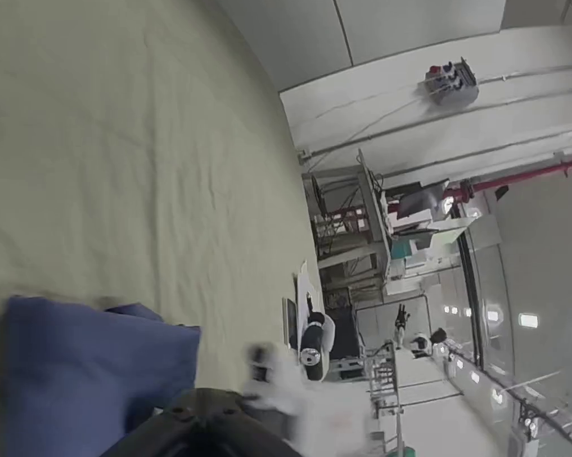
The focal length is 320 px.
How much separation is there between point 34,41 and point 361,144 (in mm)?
2502

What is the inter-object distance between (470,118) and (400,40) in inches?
38.74

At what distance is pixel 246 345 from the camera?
0.468 meters

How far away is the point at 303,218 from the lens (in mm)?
1118

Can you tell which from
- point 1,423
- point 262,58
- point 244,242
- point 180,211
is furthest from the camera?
point 262,58

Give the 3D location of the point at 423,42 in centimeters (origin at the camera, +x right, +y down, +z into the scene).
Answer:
(92.6, -116.1, 173.9)

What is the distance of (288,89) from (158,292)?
1961 mm

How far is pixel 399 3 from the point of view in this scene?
4.626 feet

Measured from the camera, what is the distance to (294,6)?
4.455 ft

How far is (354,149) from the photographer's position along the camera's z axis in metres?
2.502

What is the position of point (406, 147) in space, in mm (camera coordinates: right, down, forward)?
(968, -638, 2419)

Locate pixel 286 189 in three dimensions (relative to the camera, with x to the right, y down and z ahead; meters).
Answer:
(0.002, -0.116, 0.952)

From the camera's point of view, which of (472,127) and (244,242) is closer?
(244,242)

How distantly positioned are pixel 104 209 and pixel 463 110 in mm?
2774

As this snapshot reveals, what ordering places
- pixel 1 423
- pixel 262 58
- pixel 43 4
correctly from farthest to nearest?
pixel 262 58 → pixel 43 4 → pixel 1 423

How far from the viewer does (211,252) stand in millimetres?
420

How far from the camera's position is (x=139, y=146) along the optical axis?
1.016ft

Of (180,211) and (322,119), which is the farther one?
(322,119)

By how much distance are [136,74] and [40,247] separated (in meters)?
0.258

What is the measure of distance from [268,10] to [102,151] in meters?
1.484

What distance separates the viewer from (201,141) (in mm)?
462

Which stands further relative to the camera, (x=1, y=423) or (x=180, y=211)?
(x=180, y=211)

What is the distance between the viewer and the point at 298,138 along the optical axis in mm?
2600
